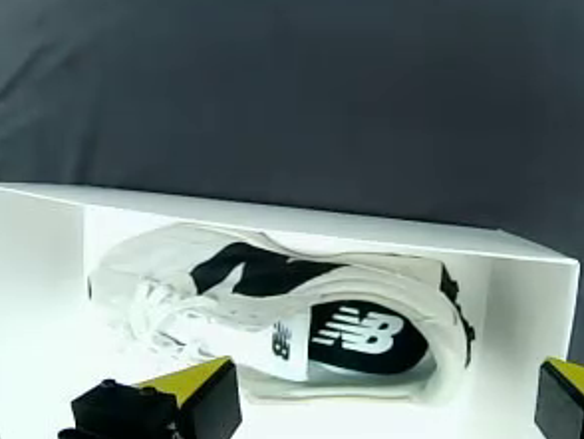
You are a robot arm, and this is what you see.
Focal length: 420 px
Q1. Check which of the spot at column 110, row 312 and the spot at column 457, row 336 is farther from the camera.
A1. The spot at column 110, row 312 is further away.

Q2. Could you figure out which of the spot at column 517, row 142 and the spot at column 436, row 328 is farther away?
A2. Looks like the spot at column 517, row 142.

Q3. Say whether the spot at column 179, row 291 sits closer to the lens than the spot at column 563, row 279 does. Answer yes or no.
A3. No

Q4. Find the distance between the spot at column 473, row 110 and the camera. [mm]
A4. The depth is 290 millimeters.

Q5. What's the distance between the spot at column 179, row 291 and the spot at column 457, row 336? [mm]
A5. I get 177 millimeters.

